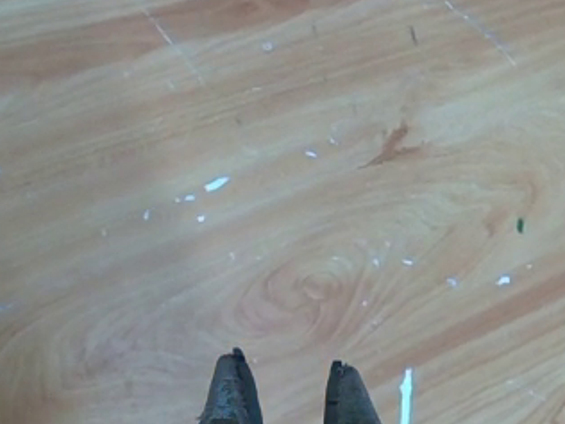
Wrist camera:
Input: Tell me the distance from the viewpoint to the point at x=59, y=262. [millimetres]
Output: 234 mm
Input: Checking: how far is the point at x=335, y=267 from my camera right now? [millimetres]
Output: 275 mm
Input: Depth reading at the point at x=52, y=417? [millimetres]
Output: 224 mm
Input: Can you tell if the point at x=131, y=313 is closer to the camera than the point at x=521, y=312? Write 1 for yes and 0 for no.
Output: 1
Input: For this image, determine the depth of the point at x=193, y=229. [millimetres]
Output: 254 mm
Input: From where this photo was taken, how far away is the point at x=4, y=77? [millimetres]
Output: 237 mm
